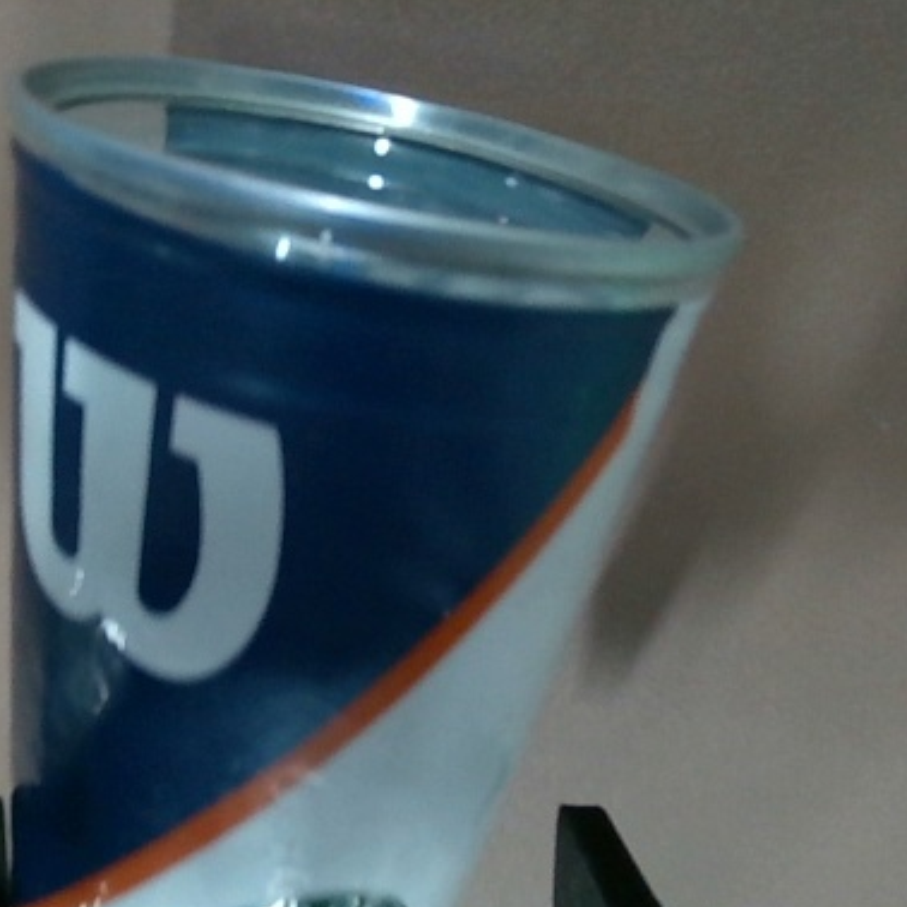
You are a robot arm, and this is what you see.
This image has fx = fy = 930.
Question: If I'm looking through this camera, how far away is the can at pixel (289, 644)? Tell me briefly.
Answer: The depth of the can is 97 millimeters.

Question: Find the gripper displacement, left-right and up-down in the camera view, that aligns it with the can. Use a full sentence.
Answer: To point right at the can, I need to shift 5 millimeters to the right and 54 millimeters up.

